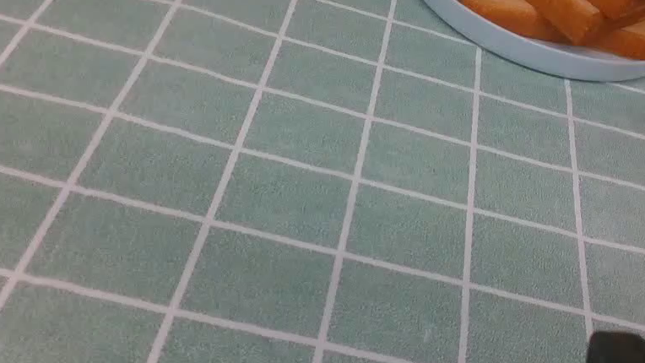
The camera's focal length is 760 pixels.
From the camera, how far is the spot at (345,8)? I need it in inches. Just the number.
15.2
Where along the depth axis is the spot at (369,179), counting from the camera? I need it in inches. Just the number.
11.9
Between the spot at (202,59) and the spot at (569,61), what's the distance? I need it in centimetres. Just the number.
17.6
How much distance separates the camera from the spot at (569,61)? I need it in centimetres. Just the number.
36.8
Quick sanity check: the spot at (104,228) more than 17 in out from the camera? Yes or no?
No
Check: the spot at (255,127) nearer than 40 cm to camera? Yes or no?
Yes
